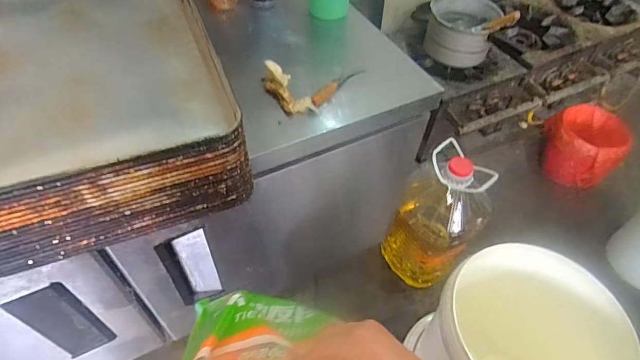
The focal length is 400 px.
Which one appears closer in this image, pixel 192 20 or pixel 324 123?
pixel 192 20

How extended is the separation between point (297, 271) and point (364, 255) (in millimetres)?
248

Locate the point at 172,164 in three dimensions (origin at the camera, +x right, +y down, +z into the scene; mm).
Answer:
(-185, -19, 504)

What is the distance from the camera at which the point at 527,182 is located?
1.75 meters

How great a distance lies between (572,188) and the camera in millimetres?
1685

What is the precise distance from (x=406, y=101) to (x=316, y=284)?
0.80 meters

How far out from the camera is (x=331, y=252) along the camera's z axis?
4.685ft

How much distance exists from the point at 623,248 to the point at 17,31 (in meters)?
1.98

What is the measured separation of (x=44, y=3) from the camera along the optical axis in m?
0.74

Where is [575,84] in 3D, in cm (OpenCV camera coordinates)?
(116.6, -43.7, 182.5)

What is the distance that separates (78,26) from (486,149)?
169.8cm

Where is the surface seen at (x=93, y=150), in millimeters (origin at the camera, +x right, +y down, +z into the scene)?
(-290, -38, 512)

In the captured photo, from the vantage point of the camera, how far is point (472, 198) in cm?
122.1

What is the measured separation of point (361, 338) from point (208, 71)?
466 millimetres

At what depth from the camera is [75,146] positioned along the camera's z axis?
20.19 inches

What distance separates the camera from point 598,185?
1.64 metres

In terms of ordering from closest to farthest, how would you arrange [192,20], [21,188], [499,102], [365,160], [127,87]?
[21,188]
[127,87]
[192,20]
[365,160]
[499,102]

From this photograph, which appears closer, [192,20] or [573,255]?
[192,20]

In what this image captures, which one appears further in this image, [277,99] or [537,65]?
[537,65]

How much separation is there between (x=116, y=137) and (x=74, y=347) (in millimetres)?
636

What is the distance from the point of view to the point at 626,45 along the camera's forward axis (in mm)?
1815

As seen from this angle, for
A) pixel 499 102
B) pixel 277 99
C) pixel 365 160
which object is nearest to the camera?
pixel 277 99

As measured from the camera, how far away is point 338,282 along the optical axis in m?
1.42
